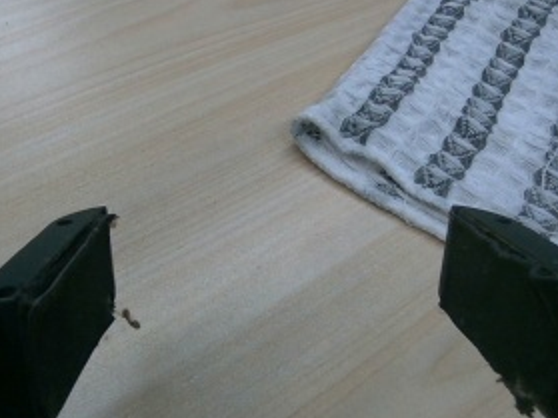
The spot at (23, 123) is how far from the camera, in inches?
6.0
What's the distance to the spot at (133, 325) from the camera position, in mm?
120
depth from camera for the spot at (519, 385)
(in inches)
3.0
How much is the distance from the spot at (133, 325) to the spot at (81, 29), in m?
0.136
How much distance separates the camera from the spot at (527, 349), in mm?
74
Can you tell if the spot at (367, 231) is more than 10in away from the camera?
no
